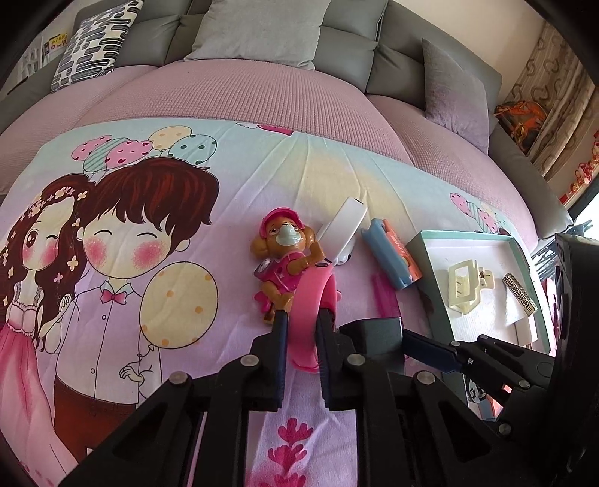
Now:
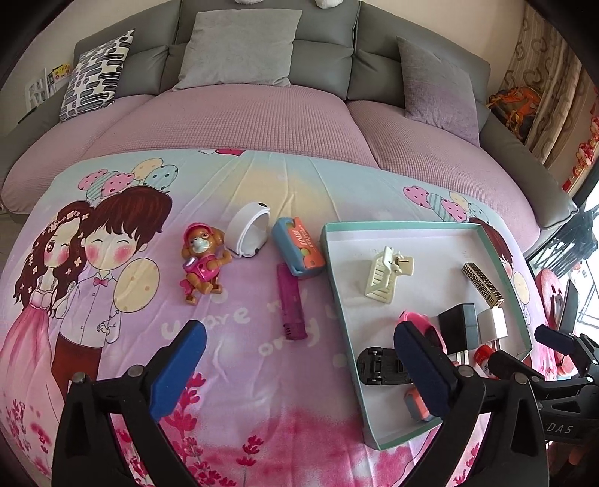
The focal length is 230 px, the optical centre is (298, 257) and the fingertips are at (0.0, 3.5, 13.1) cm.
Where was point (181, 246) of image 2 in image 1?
[248, 246]
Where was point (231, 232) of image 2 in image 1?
[334, 233]
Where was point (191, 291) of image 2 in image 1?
[269, 308]
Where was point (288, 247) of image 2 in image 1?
[393, 256]
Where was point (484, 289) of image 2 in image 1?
[523, 299]
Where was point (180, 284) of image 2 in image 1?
[254, 301]
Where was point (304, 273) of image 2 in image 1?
[408, 285]
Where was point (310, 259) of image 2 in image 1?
[412, 269]
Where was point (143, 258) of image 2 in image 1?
[185, 262]
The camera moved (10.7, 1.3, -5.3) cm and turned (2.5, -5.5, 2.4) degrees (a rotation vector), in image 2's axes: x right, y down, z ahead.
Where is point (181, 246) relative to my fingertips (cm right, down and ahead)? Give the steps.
In image 1: (248, 246)
Lens distortion: too large to triangulate
Depth ≈ 23.7 cm
Right of the camera ≈ -13.2 cm
Down from the camera ≈ -1.2 cm
Offset = (right, down, depth) - fingertips = (-13.2, -1.2, 23.7) - (0.0, 3.5, 13.1) = (-13.2, -4.7, 10.6) cm
Between the fingers? no
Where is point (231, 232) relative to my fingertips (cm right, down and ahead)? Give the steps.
In image 1: (334, 233)
Lens distortion: small
Without the rotation = (334, 233) rotated by (-2.5, 5.5, -2.4) degrees = (356, 241)
Disparity in x = 356 - 231 = 125 px
Pixels from centre = 356 - 298 = 58 px
Depth = (focal length * move right - pixels from centre * move ahead) / disparity = (230 * 10.7 - 58 * (-5.3)) / 125 = (2461 - (-307.4)) / 125 = 2768.4 / 125 = 22.1 cm
Right of the camera ≈ -6.7 cm
Down from the camera ≈ -2.5 cm
Offset = (right, down, depth) - fingertips = (-6.7, -2.5, 22.1) - (0.0, 3.5, 13.1) = (-6.7, -6.0, 9.0) cm
Between the fingers? no
